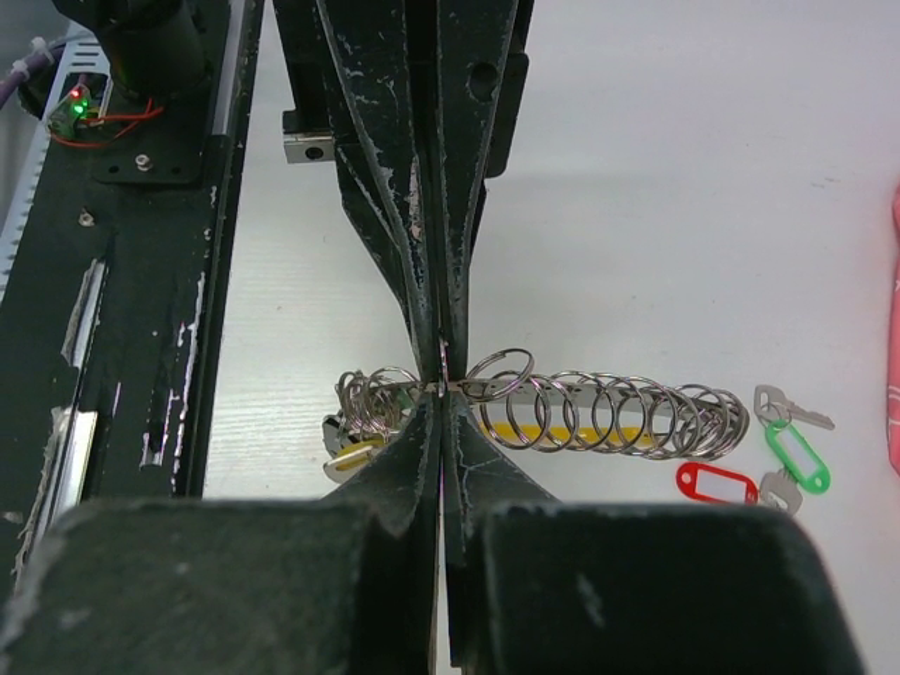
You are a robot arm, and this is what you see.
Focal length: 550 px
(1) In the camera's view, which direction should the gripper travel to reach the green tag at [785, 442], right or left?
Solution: right
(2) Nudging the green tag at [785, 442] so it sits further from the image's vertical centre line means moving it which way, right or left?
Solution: right
